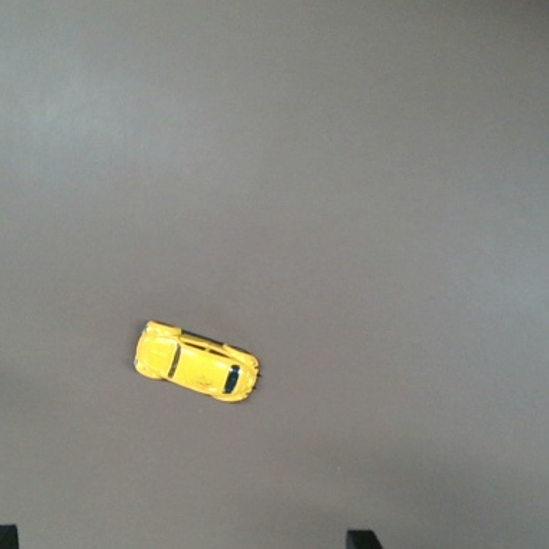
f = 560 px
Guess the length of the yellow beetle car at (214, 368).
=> Approx. 0.106 m.
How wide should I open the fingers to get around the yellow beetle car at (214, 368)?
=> Approx. 0.044 m.
